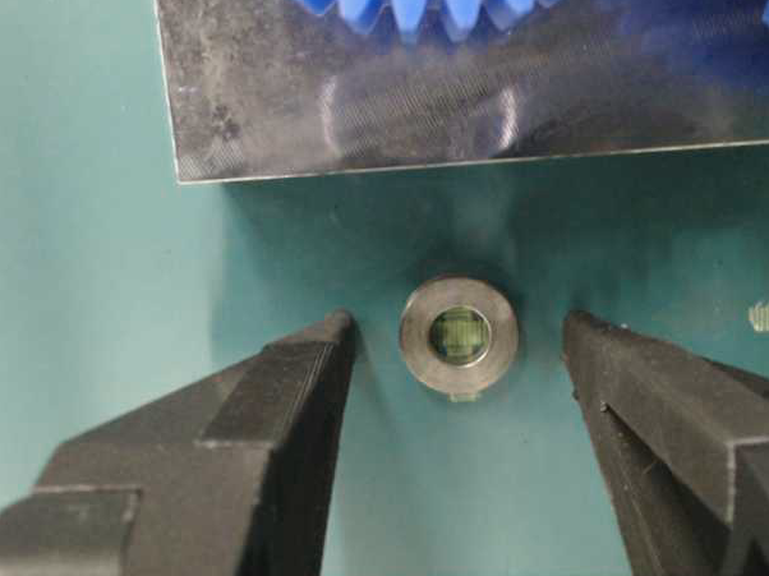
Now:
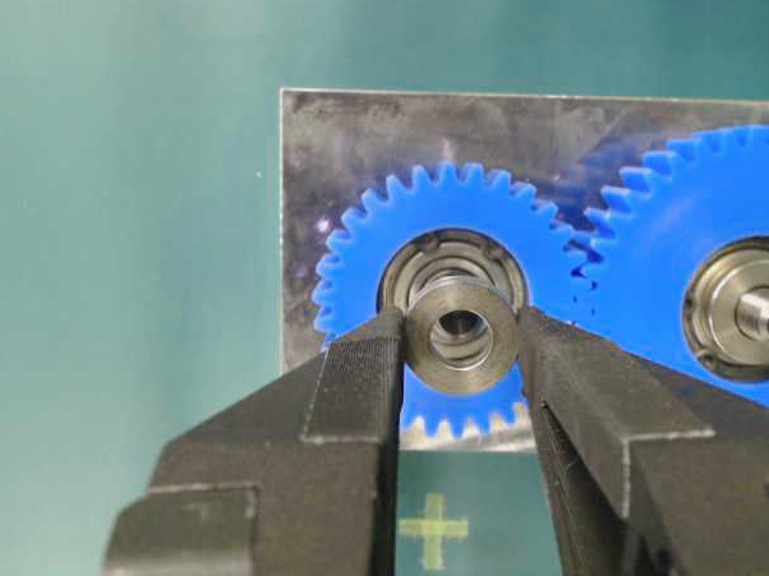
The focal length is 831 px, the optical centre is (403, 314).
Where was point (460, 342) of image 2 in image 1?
moved
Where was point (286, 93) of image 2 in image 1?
out of view
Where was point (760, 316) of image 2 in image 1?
out of view
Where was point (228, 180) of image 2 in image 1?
out of view
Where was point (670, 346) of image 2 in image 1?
out of view
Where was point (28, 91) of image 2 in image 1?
out of view
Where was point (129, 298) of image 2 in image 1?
out of view
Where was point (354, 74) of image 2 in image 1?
out of view
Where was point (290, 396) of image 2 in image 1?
on the gripper
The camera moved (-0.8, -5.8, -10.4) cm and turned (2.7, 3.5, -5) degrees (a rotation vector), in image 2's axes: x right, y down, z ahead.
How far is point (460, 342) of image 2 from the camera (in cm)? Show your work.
In image 1: it moved, so can't triangulate
Depth by eye ≈ 17.9 cm
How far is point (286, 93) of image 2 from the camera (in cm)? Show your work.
In image 1: out of view, so can't triangulate
Depth by eye ≈ 22.1 cm
